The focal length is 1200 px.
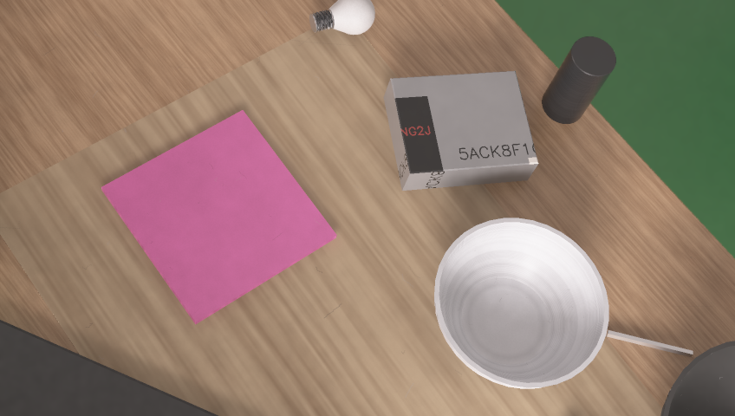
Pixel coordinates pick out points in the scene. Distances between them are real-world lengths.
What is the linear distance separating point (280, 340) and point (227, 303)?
40 mm

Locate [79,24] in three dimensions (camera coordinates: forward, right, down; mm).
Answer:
(827, -198, -126)

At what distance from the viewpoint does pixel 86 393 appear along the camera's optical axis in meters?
0.709

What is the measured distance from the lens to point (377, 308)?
77.6 centimetres

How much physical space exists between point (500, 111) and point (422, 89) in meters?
0.056

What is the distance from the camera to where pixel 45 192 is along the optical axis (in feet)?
2.529

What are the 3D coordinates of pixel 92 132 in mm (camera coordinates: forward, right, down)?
(795, -182, -50)

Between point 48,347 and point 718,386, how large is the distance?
1.381 ft

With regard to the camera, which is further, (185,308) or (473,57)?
(473,57)

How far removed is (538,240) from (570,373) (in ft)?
0.310

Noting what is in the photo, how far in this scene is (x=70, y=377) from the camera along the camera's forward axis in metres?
0.712

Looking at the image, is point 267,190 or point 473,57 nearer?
point 267,190

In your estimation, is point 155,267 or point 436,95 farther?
point 436,95

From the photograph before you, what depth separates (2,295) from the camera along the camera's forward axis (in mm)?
738

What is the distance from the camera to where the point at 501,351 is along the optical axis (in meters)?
0.774

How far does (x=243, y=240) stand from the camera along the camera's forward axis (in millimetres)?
775

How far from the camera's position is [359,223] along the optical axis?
0.800 m
